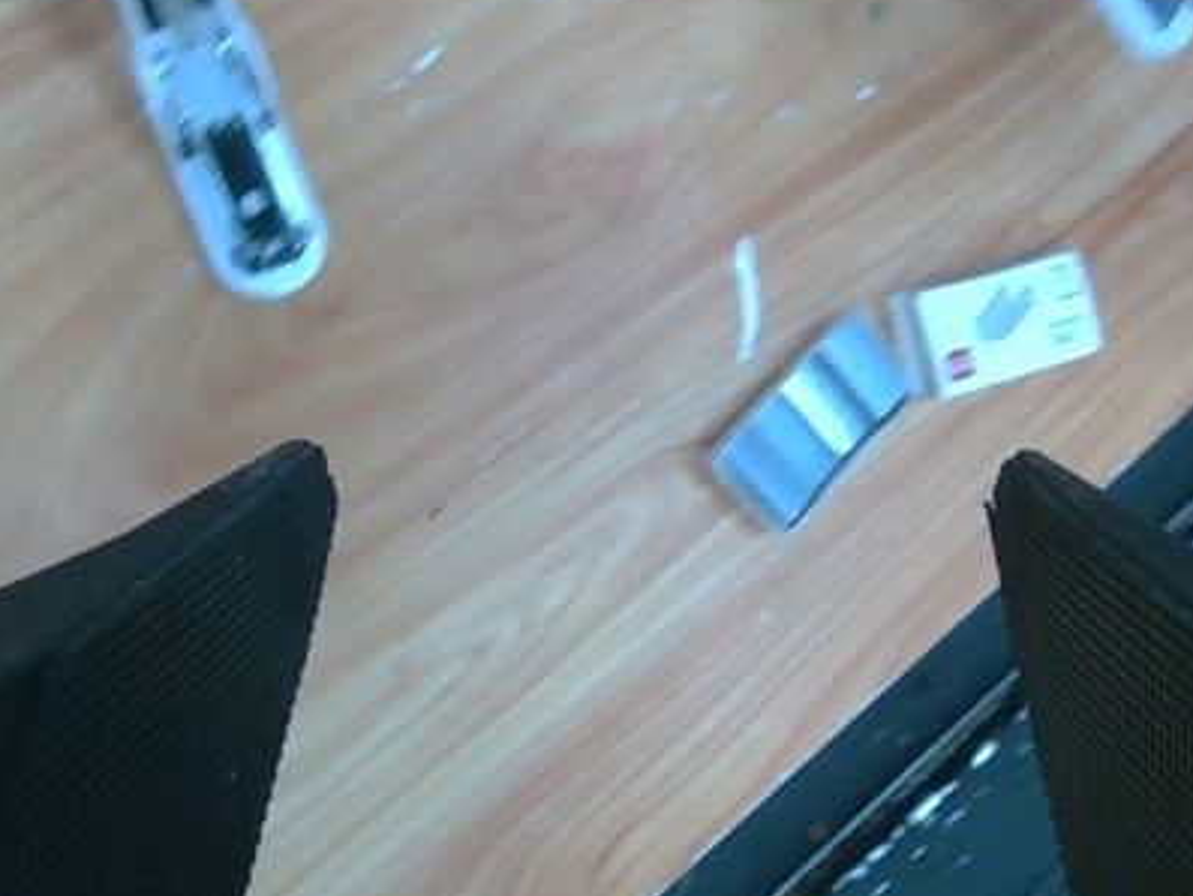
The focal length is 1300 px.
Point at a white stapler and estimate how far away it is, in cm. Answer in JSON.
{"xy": [229, 148], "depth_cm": 30.4}
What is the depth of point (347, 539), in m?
0.320
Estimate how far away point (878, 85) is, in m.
0.378
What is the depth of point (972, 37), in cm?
39.0
